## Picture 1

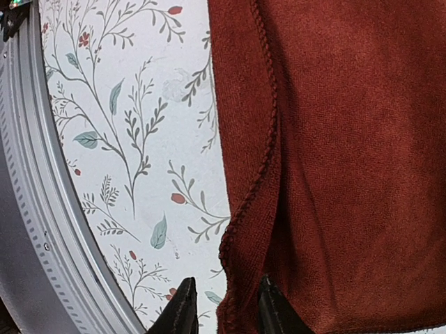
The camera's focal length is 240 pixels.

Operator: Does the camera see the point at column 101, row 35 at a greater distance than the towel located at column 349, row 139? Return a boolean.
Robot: true
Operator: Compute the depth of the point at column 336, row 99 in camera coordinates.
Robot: 11.9 centimeters
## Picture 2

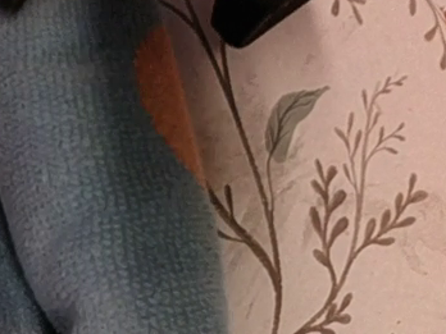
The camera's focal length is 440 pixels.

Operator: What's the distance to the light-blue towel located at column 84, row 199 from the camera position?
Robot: 7.0 centimeters
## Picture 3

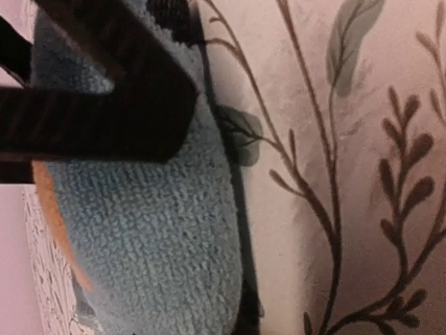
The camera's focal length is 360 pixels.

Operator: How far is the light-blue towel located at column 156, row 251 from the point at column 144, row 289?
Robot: 0.8 centimeters
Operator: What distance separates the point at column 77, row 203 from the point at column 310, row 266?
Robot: 5.2 centimeters
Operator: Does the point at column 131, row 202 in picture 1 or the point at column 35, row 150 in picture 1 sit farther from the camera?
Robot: the point at column 35, row 150 in picture 1
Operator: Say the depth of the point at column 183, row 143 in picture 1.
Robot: 15.0 centimeters
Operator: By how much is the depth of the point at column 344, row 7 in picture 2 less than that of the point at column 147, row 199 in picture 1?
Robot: 3.3 centimeters
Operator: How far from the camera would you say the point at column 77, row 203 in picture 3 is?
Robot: 6.6 centimeters
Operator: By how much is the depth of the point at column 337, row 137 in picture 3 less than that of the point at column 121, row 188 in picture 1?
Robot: 10.0 centimeters
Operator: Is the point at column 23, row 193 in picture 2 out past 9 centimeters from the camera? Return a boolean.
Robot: false
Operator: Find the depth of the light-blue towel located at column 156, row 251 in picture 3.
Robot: 6.7 centimeters
